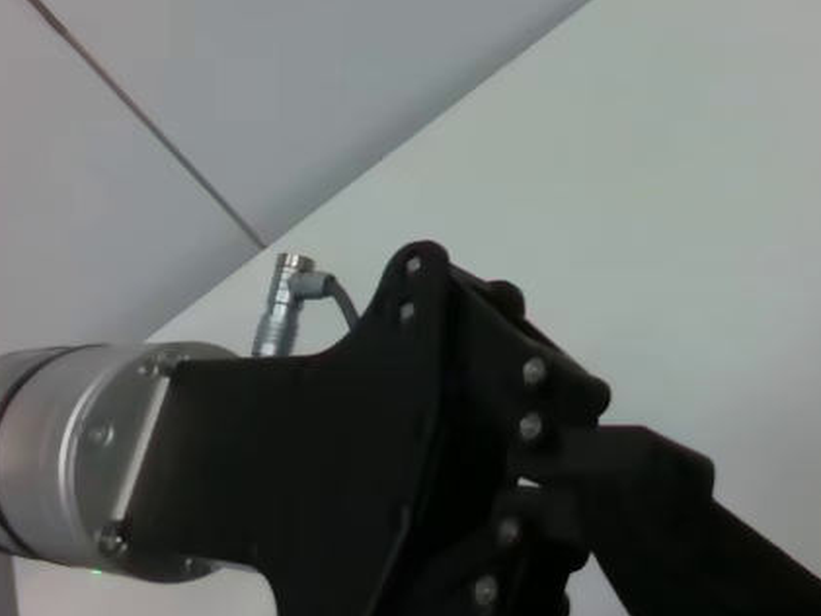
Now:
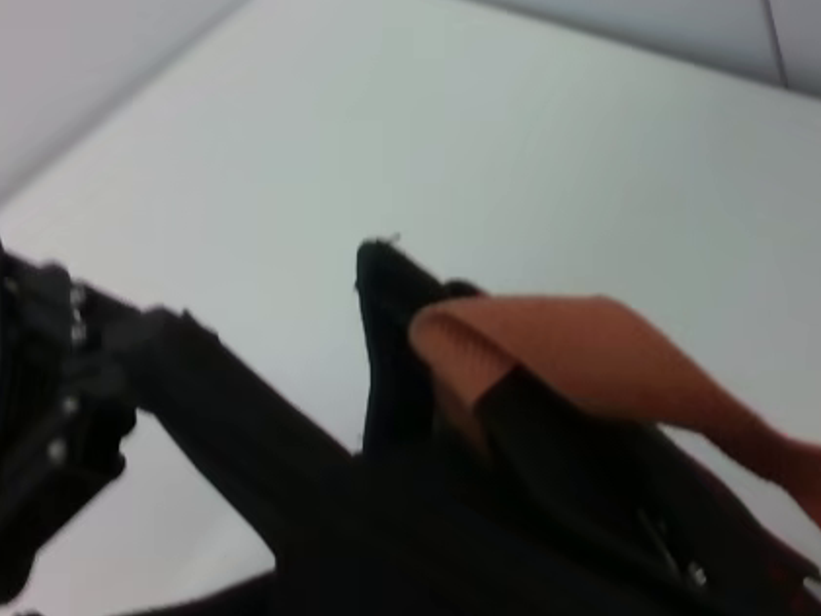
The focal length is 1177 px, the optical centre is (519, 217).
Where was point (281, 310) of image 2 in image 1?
[720, 265]
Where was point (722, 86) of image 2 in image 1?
out of view
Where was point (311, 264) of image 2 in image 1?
[758, 214]
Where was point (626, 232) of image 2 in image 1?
out of view
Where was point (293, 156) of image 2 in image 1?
[746, 84]
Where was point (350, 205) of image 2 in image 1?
[810, 149]
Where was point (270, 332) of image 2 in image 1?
[705, 288]
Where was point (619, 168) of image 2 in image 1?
out of view
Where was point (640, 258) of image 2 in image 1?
out of view
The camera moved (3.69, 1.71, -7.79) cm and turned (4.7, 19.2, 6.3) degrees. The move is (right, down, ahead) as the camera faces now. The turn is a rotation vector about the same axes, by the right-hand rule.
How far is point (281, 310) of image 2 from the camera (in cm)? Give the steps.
Same point in image 1: (720, 265)
Lens distortion: small
Corrected for the turn = (720, 265) rotated by (-4.7, -19.2, -6.3) degrees = (332, 362)
Shift in y = 362 - 310 = 52 px
Pixels from centre = 362 - 217 = 145 px
Depth = (focal length * move down - pixels from centre * move ahead) / shift = (1177 * 1.71 - 145 * (-7.79)) / 52 = (2012.67 - (-1129.55)) / 52 = 3142.22 / 52 = 60.4 cm
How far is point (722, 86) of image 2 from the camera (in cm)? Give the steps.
Same point in image 1: out of view, so can't triangulate
Depth: about 60.6 cm
